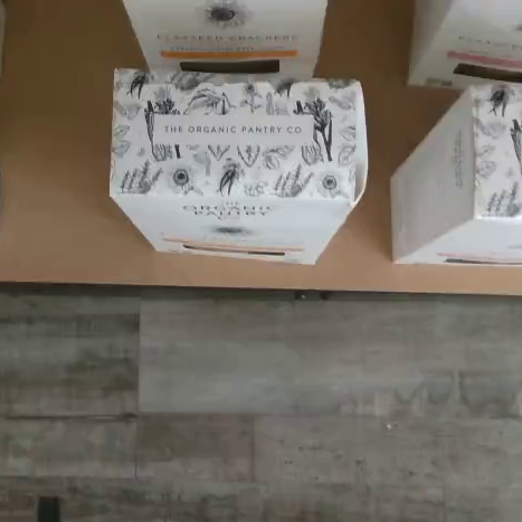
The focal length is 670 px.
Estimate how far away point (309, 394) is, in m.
0.557
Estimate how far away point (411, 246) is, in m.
0.440
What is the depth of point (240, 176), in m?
0.322
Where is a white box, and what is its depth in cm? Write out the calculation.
Position in the image: (235, 167)
Edge pixels: (112, 161), (365, 174)
Span in pixels = √((365 − 112)² + (174 − 161)²) = 253 px
True span ≈ 12.2 cm
Depth = focal length × true span ÷ span in pixels = 670 × 12.2 ÷ 253 = 32.3 cm
